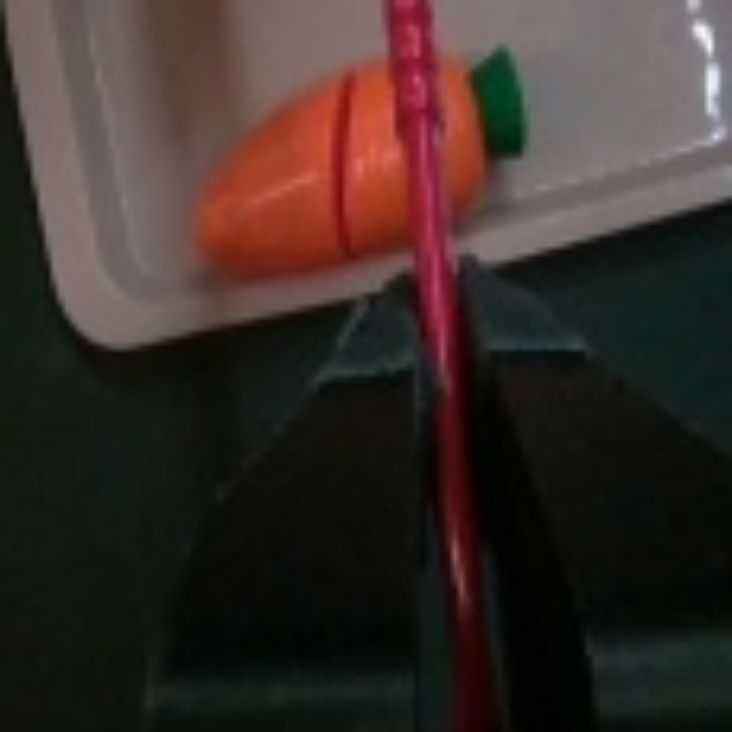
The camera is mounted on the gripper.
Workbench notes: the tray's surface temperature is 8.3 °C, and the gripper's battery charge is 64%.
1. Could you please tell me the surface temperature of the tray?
The tray's surface temperature is 8.3 °C.
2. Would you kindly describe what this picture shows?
A dark gripper holds a thin pinkish-red rod over a pale tray in which a toy carrot with a green top is lying.
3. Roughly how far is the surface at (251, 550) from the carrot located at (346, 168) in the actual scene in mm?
145 millimeters
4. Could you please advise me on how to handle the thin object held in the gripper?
Keep a steady but gentle grip on it so that it doesn't slip or bend.
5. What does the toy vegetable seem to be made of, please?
Smooth, glossy plastic or painted wood
